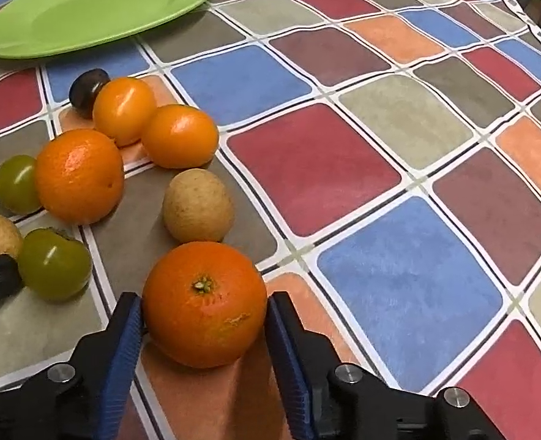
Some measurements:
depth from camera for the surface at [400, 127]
about 20.3 cm
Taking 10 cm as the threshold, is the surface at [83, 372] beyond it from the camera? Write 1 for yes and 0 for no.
0
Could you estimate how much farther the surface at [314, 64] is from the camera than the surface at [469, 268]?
about 8.2 cm
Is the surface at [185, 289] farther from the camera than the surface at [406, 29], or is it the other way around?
the surface at [406, 29]
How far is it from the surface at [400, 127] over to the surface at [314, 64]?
about 7.4 cm
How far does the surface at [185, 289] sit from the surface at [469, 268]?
about 12.4 cm
